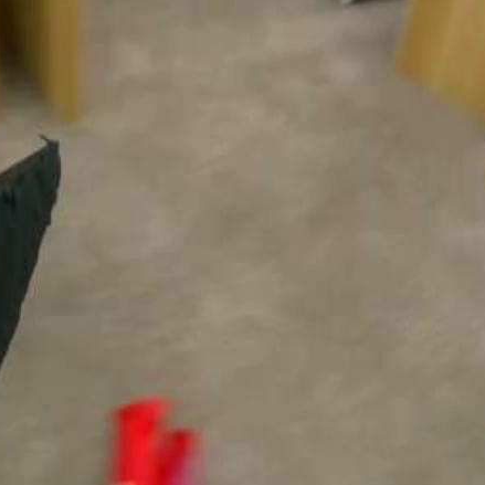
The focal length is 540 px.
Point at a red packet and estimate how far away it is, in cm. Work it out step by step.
Position in the image: (154, 468)
Edge pixels: (113, 455), (196, 458)
Span in the image = sqrt((196 - 113)^2 + (458 - 455)^2) = 83 px
Physical span: about 6.9 cm
Depth = focal length * physical span / span in the image = 540 * 6.9 / 83 = 44.9 cm
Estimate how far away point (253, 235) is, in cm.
67.8
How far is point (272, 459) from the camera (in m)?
0.490
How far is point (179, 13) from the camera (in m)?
1.057
